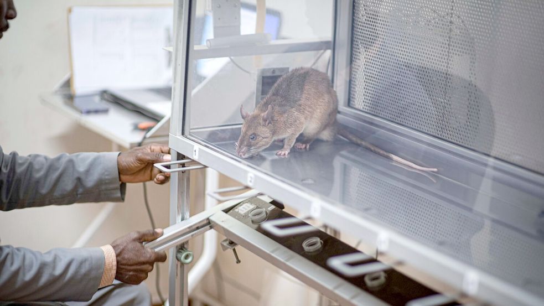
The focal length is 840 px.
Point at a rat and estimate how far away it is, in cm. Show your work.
Position in the image: (300, 118)
Edges: (241, 110), (436, 170)
Size in pixels = √((436 - 241)² + (170 - 110)²) = 204 px
Actual size ≈ 42.9 cm
Distance from the camera = focal length · actual size / size in pixels = 840 · 42.9 / 204 = 176.6 cm
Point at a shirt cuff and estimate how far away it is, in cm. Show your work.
Position in the image: (108, 266)
Edges: (107, 285), (110, 245)
Size in pixels = √((110 - 107)² + (285 - 245)²) = 40 px
Actual size ≈ 8.7 cm
Distance from the camera = focal length · actual size / size in pixels = 840 · 8.7 / 40 = 182.7 cm
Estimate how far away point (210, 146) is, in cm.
173.3
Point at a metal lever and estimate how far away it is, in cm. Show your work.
Position in the image: (191, 227)
Edges: (149, 248), (256, 191)
Size in pixels = √((256 - 149)² + (248 - 191)²) = 121 px
Actual size ≈ 26.1 cm
Distance from the camera = focal length · actual size / size in pixels = 840 · 26.1 / 121 = 181.2 cm
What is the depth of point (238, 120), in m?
1.771
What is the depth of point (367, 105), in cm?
185.6
